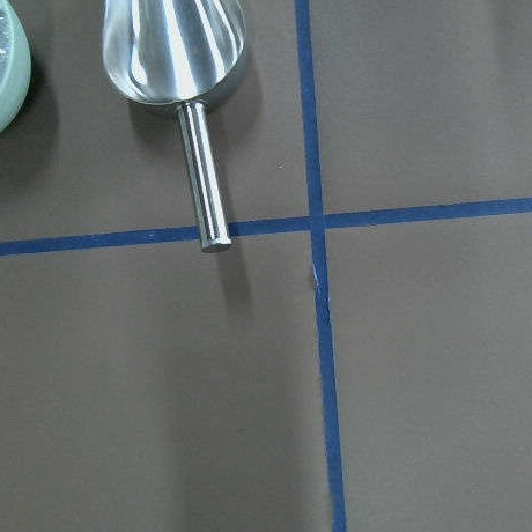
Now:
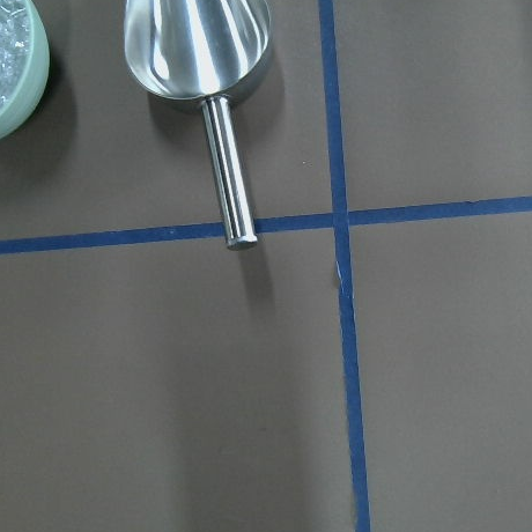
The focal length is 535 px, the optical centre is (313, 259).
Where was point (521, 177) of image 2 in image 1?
[493, 181]
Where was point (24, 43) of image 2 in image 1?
[6, 50]
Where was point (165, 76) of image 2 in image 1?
[143, 82]
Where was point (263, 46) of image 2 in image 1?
[238, 53]
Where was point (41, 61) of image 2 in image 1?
[22, 68]
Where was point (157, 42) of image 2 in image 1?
[136, 49]
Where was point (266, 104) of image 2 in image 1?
[244, 110]
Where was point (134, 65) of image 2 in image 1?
[113, 72]
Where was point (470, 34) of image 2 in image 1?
[443, 40]
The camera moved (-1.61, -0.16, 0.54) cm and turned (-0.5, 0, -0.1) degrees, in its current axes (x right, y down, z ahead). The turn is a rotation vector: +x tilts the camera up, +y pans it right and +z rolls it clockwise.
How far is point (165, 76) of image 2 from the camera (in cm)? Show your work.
Match in image 1: (143, 82)
Lens distortion: small
With the camera's turn undone = (143, 82) rotated by (0.5, 0, 0.1) degrees = (143, 77)
Shift in x = 143 - 165 = -22 px
Pixels from centre = 143 - 313 = -170 px
Depth = (focal length * move right - pixels from centre * move ahead) / shift = (535 * (-1.61) - (-170) * 0.54) / (-22) = (-861.35 - (-91.8)) / (-22) = -769.55 / (-22) = 35.0 cm
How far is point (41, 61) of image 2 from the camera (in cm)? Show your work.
Match in image 1: (22, 68)
Lens distortion: small
With the camera's turn undone = (22, 68) rotated by (0.5, 0, 0.1) degrees = (21, 62)
Shift in x = 21 - 41 = -20 px
Pixels from centre = 21 - 313 = -292 px
Depth = (focal length * move right - pixels from centre * move ahead) / shift = (535 * (-1.61) - (-292) * 0.54) / (-20) = (-861.35 - (-157.68)) / (-20) = -703.67 / (-20) = 35.2 cm
